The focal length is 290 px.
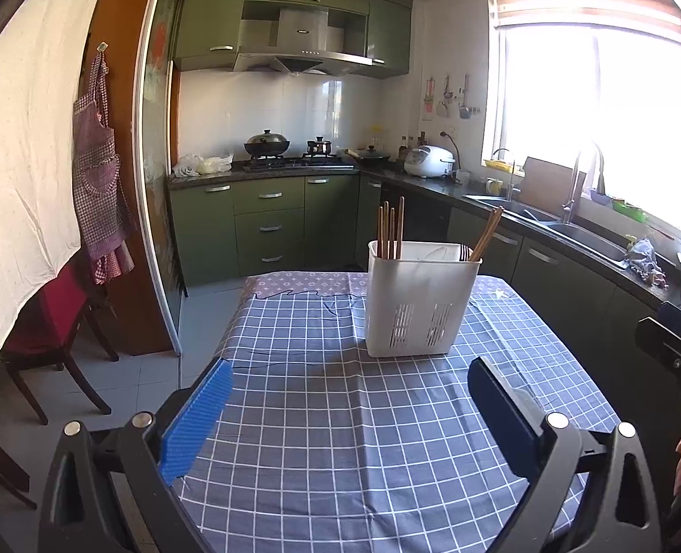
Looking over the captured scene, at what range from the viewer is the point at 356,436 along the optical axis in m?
0.284

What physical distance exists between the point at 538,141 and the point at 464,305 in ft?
5.058

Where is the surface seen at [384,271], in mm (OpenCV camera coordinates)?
(51, -6, 332)

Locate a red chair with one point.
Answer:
[49,330]

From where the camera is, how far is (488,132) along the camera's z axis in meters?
1.483

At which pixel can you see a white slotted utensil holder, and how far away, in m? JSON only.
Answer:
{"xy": [420, 297], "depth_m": 0.352}

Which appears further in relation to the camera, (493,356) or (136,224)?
(136,224)

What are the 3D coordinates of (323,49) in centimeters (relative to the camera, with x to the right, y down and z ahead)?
(-14.1, -165.0, 160.3)

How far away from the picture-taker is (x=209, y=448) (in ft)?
0.823

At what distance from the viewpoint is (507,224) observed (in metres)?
0.932

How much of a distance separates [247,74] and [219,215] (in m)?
1.169

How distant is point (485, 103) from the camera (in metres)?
1.403

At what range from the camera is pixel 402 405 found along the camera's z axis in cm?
32.4

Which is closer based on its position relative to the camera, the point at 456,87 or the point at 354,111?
the point at 456,87

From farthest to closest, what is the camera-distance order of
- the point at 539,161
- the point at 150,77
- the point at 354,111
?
the point at 354,111, the point at 539,161, the point at 150,77

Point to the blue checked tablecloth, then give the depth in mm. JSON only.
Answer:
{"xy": [352, 442], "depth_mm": 277}

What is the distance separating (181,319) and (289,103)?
5.842 feet

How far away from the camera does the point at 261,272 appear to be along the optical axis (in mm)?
1961

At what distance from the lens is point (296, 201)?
181.8cm

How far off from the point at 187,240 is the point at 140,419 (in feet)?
6.014
